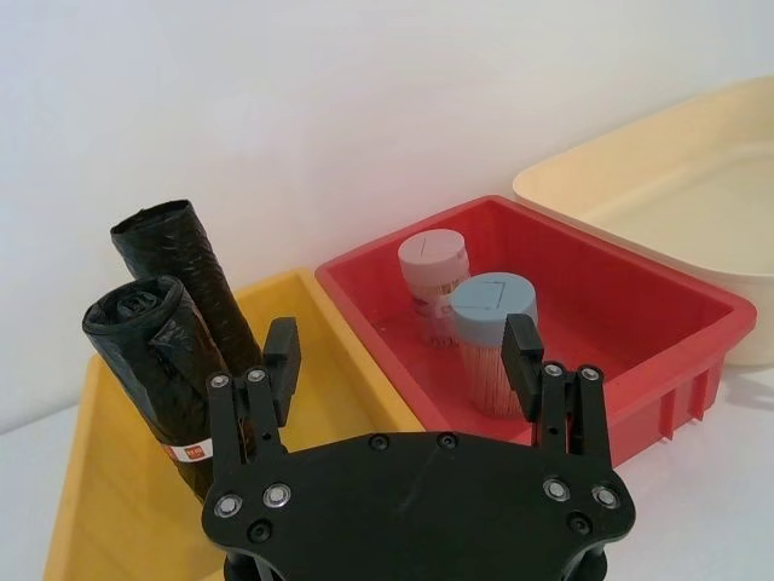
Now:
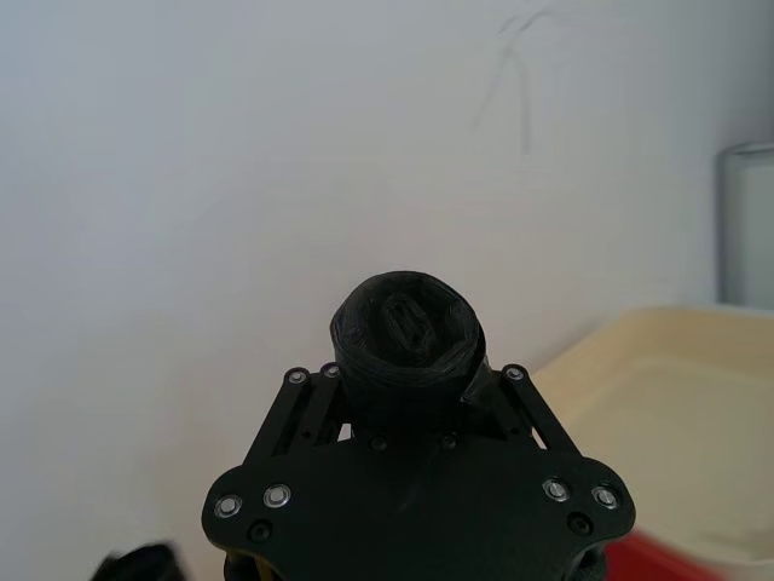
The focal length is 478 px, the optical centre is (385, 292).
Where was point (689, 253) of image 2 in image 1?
out of view
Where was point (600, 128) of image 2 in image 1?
out of view
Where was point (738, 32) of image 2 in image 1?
out of view
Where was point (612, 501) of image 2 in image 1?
on the gripper
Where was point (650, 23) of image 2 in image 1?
out of view
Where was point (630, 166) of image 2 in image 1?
out of view
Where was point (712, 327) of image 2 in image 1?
out of view
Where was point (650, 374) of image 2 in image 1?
[747, 159]
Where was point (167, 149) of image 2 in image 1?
out of view
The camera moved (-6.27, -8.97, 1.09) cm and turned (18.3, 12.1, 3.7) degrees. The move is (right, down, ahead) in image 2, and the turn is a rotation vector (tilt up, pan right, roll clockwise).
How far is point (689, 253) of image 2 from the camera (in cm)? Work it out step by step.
In image 1: out of view, so can't triangulate
Estimated depth ≈ 78.6 cm
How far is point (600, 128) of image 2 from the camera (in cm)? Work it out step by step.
In image 1: out of view, so can't triangulate
Estimated depth ≈ 59.8 cm
